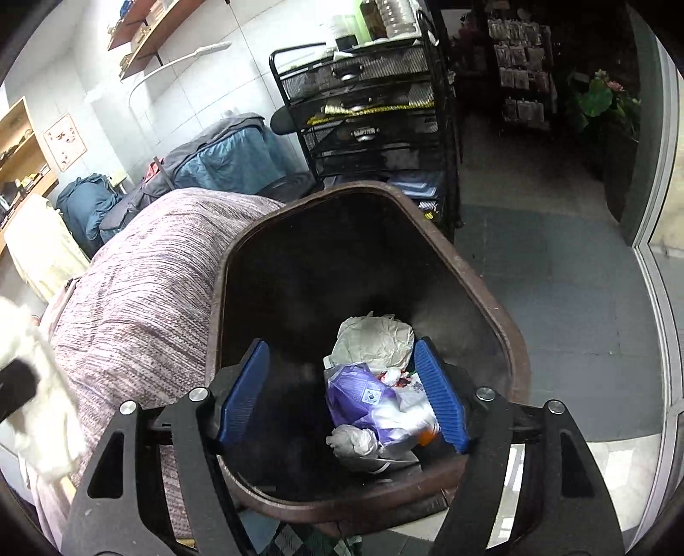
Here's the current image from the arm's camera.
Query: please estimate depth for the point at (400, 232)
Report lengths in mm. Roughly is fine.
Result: 273 mm
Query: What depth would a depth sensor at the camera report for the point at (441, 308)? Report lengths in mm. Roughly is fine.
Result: 238 mm
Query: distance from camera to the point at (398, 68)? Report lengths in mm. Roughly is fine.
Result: 379 mm
